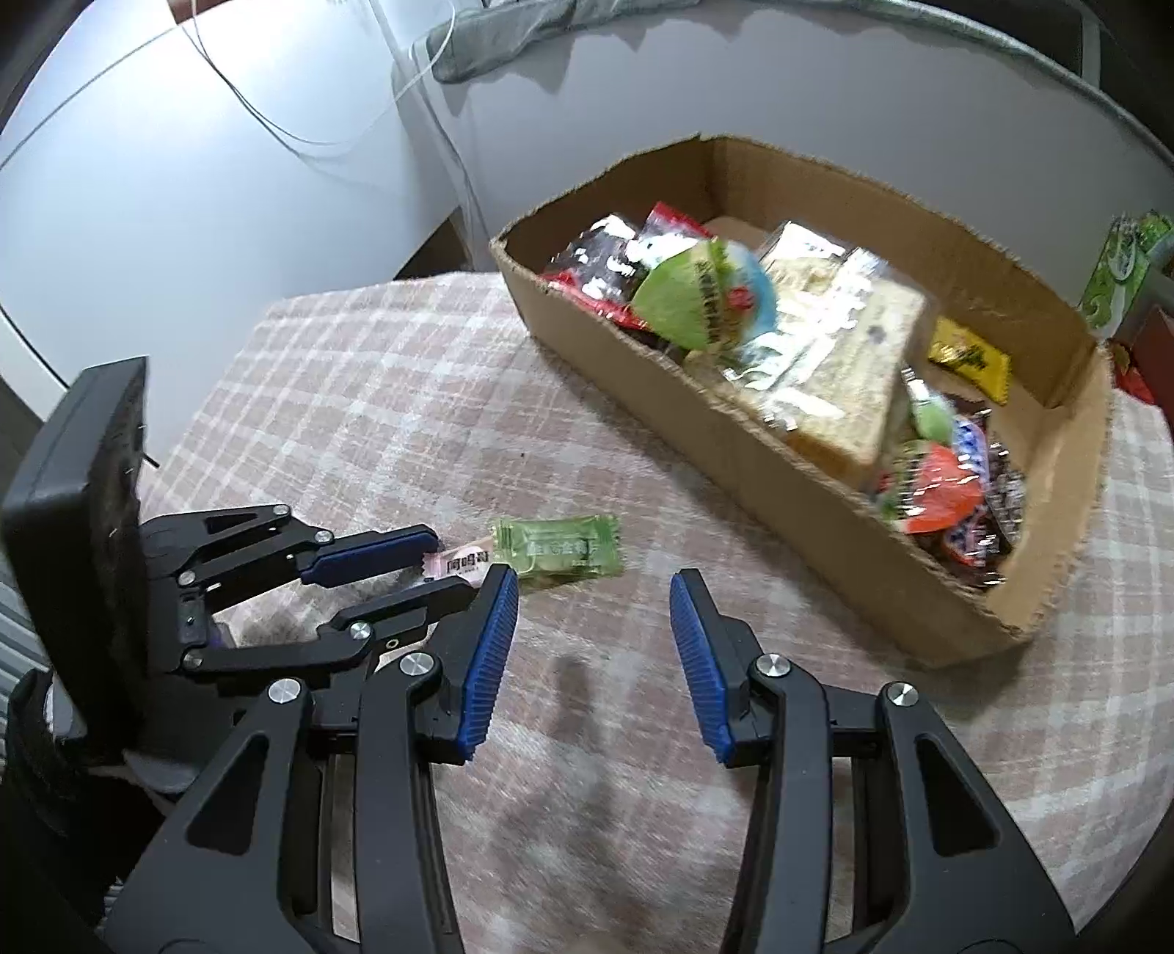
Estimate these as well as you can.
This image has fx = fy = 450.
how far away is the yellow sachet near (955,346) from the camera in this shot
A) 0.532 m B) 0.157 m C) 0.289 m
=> B) 0.157 m
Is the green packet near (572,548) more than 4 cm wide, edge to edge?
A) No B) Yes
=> A) No
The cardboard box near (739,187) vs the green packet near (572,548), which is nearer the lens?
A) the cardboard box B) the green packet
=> B) the green packet
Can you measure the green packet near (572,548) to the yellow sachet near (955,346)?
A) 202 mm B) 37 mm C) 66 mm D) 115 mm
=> A) 202 mm
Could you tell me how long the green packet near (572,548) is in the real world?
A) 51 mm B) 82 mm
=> A) 51 mm
